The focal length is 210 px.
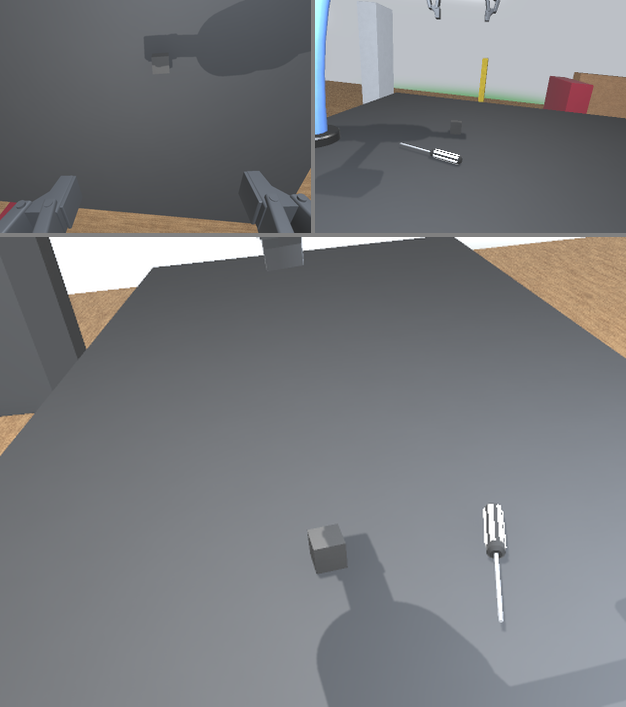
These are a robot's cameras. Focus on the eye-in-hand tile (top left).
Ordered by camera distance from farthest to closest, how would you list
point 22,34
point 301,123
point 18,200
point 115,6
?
point 18,200
point 301,123
point 22,34
point 115,6

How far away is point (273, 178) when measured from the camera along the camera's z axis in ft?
1.64

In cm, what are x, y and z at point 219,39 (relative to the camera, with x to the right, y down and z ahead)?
(10.9, -13.3, 35.8)

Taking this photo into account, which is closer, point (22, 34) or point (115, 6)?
point (115, 6)

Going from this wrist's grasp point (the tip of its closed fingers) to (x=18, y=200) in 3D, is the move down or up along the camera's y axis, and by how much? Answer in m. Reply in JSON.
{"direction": "down", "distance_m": 0.185}

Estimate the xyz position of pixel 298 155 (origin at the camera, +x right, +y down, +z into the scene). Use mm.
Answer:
(318, 88, 467)

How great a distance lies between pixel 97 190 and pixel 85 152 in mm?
127

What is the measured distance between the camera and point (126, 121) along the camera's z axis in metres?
0.44

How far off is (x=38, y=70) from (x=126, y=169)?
285 millimetres

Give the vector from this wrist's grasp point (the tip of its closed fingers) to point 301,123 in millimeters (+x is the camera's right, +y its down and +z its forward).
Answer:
(296, -31, 290)

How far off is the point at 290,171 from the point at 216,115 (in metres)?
0.24

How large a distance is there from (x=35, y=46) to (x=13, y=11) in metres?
0.06

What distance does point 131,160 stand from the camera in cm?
49.3

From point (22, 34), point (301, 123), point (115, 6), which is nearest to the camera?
point (115, 6)

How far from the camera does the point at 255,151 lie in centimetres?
46.5

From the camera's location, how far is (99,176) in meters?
0.52

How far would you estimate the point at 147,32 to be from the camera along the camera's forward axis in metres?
0.36

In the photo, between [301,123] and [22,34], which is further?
[301,123]

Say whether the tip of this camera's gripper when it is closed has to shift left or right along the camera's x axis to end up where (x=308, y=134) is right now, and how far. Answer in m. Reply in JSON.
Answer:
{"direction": "right", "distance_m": 0.319}

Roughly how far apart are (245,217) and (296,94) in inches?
14.19

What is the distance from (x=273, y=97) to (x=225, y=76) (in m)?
0.11

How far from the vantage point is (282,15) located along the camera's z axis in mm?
337

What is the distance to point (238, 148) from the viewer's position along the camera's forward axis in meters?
0.46

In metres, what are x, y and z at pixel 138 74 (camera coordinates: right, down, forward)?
(-0.032, -0.078, 0.394)

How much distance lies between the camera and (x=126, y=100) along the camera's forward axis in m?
0.42

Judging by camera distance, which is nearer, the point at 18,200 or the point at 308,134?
the point at 308,134

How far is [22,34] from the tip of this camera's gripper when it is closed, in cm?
38.0
